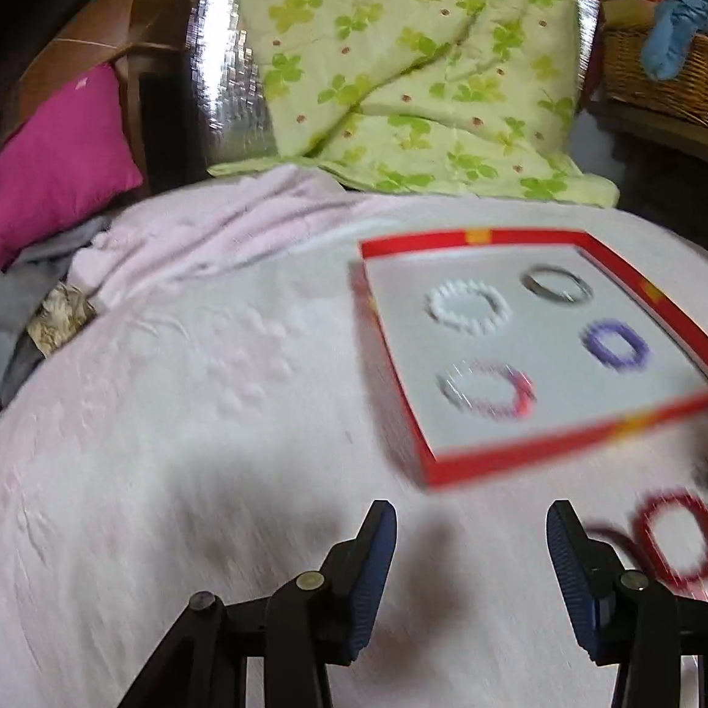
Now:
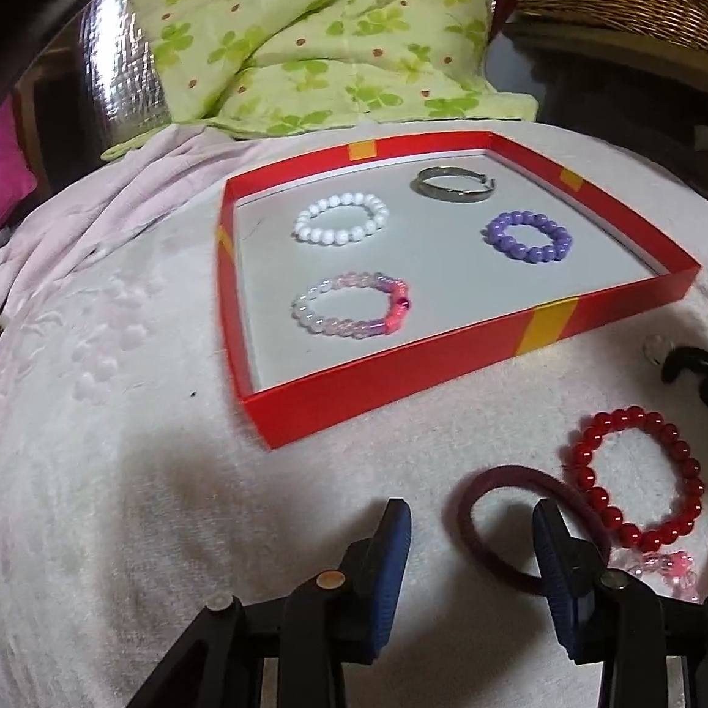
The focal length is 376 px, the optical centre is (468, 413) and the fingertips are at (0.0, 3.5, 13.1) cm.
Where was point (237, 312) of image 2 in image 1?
[396, 377]
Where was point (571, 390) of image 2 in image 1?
[641, 475]
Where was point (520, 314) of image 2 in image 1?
[613, 418]
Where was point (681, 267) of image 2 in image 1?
out of view
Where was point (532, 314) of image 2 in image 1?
[621, 419]
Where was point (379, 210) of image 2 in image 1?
[501, 304]
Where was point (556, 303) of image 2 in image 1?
[638, 411]
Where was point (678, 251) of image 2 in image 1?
out of view
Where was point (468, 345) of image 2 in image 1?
[577, 437]
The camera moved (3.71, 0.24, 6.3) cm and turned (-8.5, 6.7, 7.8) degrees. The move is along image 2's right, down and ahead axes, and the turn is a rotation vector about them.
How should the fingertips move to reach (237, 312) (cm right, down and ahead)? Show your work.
In image 1: (396, 377)
Lens distortion: too large to triangulate
Depth ≈ 15.6 cm
Right of the camera ≈ -11.5 cm
Down from the camera ≈ -5.0 cm
From the fingertips = (right, down, depth) - fingertips = (-11.5, -5.0, 15.6) - (0.0, 3.5, 13.1) = (-11.5, -8.5, 2.5) cm
If I closed now, would that point be between the fingertips? no
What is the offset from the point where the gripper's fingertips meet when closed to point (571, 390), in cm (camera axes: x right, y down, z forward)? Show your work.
In image 1: (641, 475)
Lens distortion: too large to triangulate
Depth ≈ 16.2 cm
Right of the camera ≈ 4.6 cm
Down from the camera ≈ -1.0 cm
From the fingertips = (right, down, depth) - fingertips = (4.6, -1.0, 16.2) - (0.0, 3.5, 13.1) = (4.6, -4.5, 3.1) cm
If I closed now, would that point be between the fingertips? no
